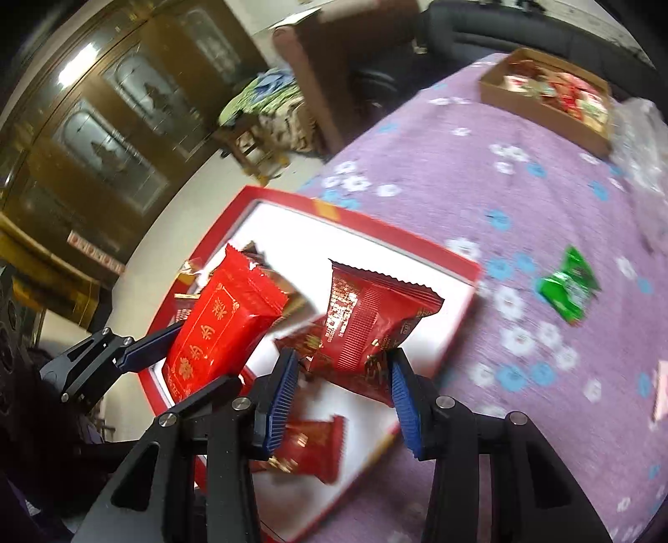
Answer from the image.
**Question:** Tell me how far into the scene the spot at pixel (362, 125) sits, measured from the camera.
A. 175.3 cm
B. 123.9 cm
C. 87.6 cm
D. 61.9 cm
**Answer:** B

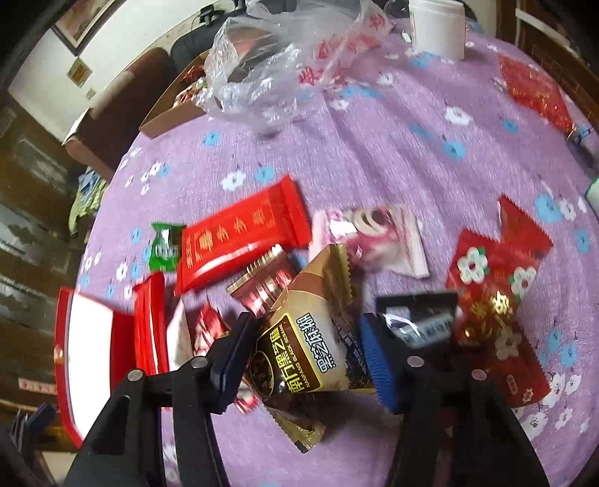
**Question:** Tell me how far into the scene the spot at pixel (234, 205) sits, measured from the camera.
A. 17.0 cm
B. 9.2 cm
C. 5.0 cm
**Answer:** A

